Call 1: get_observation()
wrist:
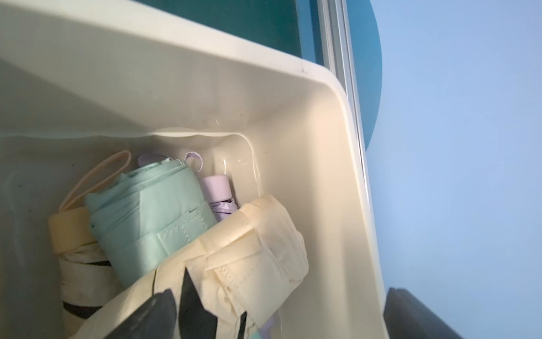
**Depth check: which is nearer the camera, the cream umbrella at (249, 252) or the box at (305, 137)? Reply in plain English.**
Comparing the cream umbrella at (249, 252) and the box at (305, 137), the smaller distance from the camera belongs to the cream umbrella.

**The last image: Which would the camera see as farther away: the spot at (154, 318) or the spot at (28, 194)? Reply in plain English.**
Between the spot at (154, 318) and the spot at (28, 194), the greater distance from the camera belongs to the spot at (28, 194).

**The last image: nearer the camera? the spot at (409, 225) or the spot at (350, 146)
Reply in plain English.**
Of the spot at (409, 225) and the spot at (350, 146), the one in front from the camera's view is the spot at (350, 146).

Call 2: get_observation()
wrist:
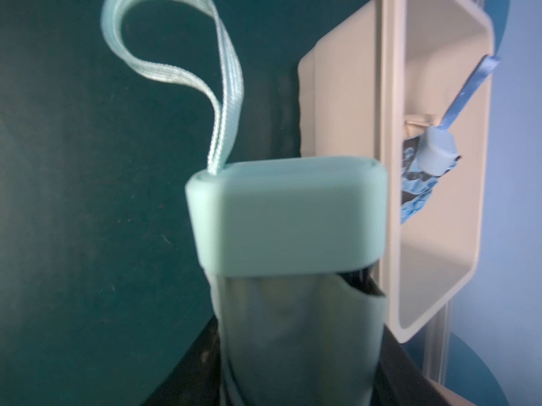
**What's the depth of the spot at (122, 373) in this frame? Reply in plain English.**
The spot at (122, 373) appears at a camera distance of 22 centimetres.

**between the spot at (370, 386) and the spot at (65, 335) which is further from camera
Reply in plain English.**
Looking at the spot at (370, 386) and the spot at (65, 335), the one further back is the spot at (65, 335).

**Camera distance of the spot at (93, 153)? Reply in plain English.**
The camera is separated from the spot at (93, 153) by 19 centimetres.

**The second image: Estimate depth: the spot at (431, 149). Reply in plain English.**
The distance between the lens and the spot at (431, 149) is 22 centimetres.

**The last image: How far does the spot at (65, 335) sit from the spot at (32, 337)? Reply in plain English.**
The 3D distance between the spot at (32, 337) and the spot at (65, 335) comes to 2 centimetres.

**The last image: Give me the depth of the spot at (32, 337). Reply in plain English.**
The picture puts the spot at (32, 337) at a depth of 19 centimetres.

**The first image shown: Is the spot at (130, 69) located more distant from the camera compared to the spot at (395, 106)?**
No.

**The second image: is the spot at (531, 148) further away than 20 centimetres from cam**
Yes.

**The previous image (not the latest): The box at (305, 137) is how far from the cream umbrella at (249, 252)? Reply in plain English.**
The real-world distance between the cream umbrella at (249, 252) and the box at (305, 137) is approximately 10 centimetres.

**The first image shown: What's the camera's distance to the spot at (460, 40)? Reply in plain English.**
The depth of the spot at (460, 40) is 27 centimetres.

